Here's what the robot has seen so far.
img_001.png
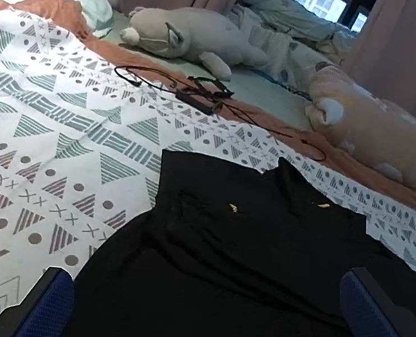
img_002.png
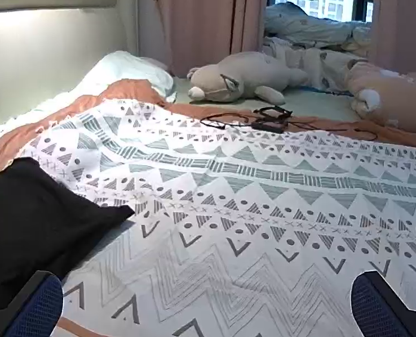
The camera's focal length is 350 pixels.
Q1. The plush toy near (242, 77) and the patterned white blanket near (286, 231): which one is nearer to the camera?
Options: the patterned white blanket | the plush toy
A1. the patterned white blanket

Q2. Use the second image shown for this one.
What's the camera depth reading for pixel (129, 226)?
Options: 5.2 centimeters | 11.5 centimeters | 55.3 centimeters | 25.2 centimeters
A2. 55.3 centimeters

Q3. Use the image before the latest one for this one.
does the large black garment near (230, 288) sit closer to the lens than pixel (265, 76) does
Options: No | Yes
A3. Yes

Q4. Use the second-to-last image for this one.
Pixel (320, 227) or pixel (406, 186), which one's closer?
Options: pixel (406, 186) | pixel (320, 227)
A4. pixel (320, 227)

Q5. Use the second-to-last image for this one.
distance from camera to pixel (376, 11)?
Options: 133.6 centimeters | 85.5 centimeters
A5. 133.6 centimeters

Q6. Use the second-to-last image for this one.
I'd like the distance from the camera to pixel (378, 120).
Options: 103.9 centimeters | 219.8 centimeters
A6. 103.9 centimeters

